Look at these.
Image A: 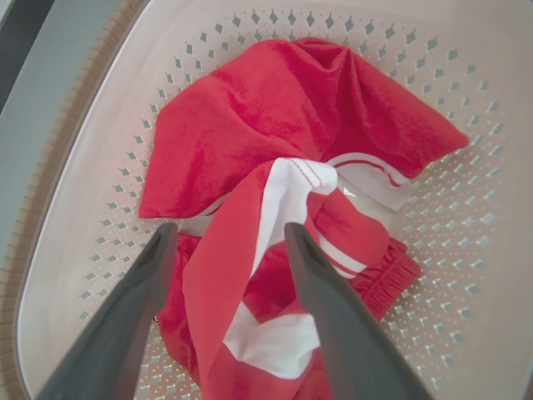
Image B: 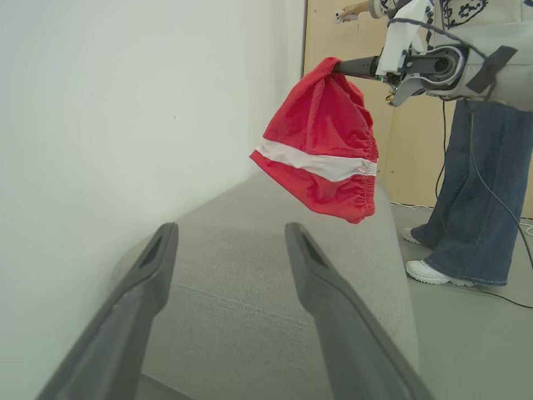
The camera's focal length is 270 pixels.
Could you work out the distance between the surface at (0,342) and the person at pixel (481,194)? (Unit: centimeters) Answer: 121.6
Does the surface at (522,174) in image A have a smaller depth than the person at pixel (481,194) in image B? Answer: yes
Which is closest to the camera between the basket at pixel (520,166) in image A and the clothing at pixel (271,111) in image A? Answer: basket
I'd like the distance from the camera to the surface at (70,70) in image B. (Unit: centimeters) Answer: 39.5
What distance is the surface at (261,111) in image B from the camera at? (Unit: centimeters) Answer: 120.1
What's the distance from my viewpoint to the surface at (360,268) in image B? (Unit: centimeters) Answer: 47.0
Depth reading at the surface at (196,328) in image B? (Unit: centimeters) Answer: 41.4
